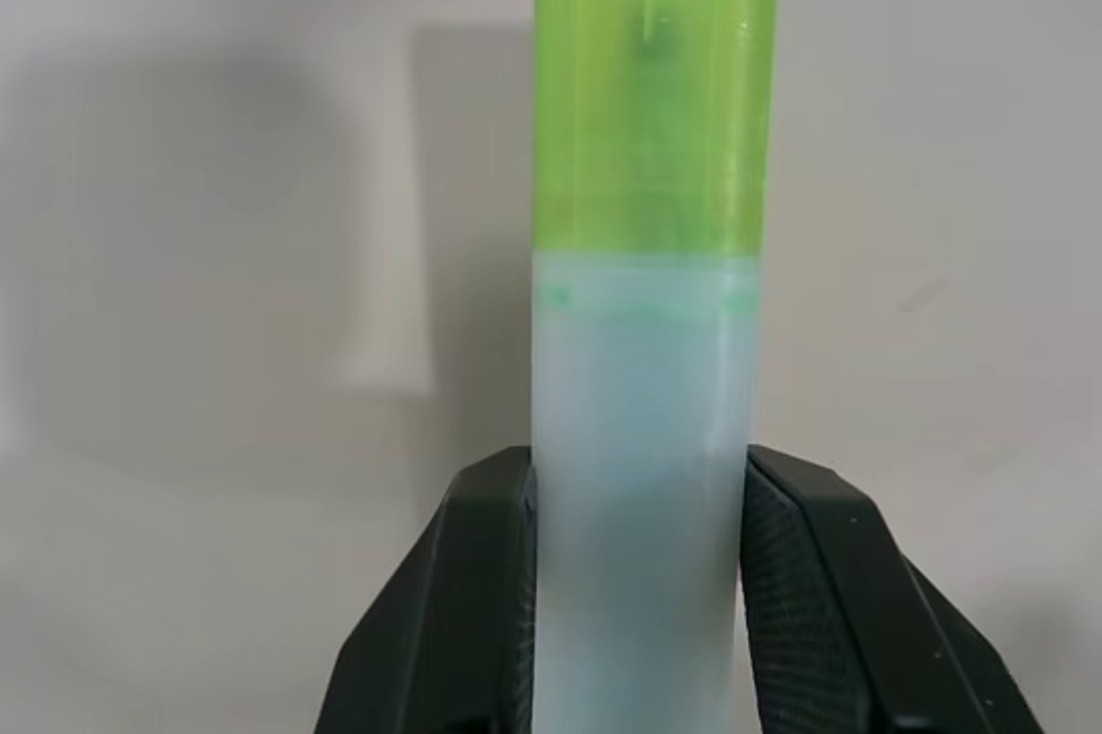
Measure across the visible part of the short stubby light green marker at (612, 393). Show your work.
Actual span ≈ 2.5 cm
Opposite edges: (534, 392), (751, 395)
Span in pixels = √((751 - 534)² + (395 - 392)²) = 217 px
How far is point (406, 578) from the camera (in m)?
0.07
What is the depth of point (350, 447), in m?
0.14
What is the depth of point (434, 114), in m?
0.13
